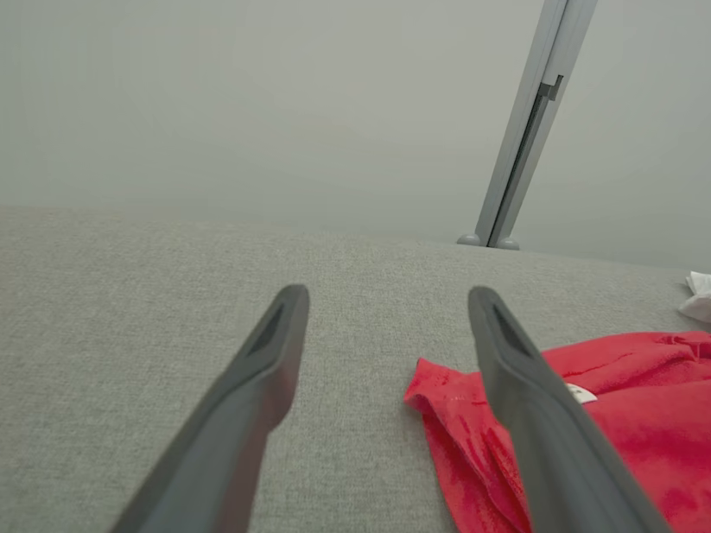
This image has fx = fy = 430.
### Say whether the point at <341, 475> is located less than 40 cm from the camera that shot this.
yes

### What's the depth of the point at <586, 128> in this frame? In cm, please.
60.5 cm.

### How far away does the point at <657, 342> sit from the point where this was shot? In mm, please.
257 mm from the camera.

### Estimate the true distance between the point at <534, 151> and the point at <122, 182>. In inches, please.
Estimated: 24.9 in.

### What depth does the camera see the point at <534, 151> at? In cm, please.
I'd say 63.0 cm.

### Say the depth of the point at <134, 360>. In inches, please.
About 8.8 in from the camera.

